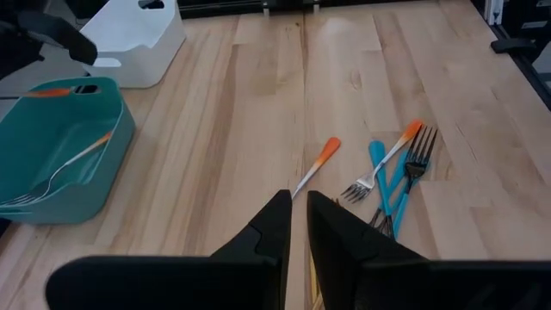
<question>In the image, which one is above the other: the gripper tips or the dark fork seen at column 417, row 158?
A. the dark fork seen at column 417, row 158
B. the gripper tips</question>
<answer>A. the dark fork seen at column 417, row 158</answer>
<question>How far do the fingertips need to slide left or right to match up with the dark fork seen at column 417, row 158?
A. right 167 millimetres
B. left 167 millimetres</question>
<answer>A. right 167 millimetres</answer>
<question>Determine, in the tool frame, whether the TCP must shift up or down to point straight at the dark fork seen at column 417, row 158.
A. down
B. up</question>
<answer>A. down</answer>
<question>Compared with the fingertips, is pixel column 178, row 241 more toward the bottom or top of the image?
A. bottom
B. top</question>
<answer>A. bottom</answer>
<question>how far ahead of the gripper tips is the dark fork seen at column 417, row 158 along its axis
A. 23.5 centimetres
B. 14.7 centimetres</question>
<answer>A. 23.5 centimetres</answer>
